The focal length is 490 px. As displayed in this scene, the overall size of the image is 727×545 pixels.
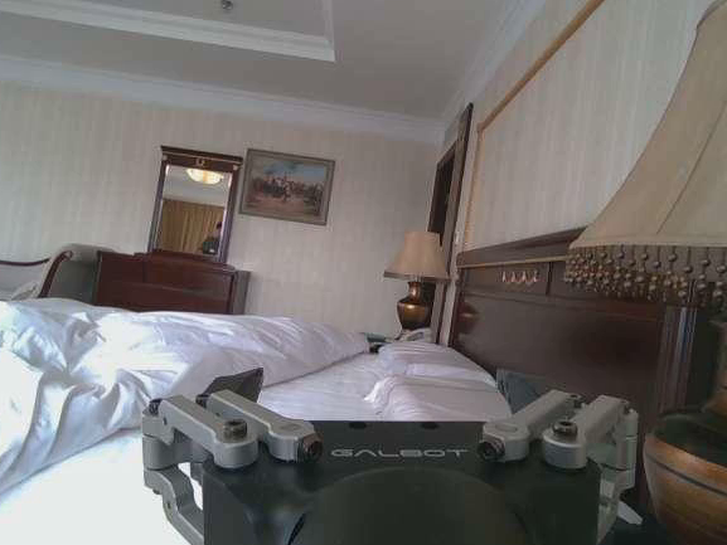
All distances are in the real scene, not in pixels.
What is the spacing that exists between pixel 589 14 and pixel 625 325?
1.15m

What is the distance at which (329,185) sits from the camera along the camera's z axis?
4530 mm

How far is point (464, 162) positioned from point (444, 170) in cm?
89.4

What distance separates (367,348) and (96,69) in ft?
12.53

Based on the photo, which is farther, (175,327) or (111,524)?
(175,327)

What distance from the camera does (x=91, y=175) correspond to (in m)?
4.46

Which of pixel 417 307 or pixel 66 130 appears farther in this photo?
pixel 66 130

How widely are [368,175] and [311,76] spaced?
1.04 m

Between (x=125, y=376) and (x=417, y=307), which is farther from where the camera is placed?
(x=417, y=307)

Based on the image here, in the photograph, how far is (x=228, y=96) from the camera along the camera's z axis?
4.51m

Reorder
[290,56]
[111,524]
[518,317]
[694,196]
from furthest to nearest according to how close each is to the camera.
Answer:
[290,56] → [518,317] → [111,524] → [694,196]

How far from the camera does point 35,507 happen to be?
2.410ft

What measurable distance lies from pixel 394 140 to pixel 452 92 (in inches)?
33.29

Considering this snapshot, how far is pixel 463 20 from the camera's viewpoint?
9.190 feet

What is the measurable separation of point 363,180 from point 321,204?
443mm

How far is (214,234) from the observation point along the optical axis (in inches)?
175.89

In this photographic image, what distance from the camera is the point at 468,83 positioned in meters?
3.51

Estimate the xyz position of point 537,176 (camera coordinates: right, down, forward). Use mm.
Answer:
(678, -375, 1922)

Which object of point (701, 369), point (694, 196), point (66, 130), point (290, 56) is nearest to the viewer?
point (694, 196)

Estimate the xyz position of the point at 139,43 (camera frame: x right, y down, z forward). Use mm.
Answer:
(-1717, -1759, 3703)

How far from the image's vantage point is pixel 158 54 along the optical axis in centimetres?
388.0

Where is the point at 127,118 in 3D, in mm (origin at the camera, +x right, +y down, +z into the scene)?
(-2172, -1420, 4476)

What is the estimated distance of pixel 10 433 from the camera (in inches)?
31.35
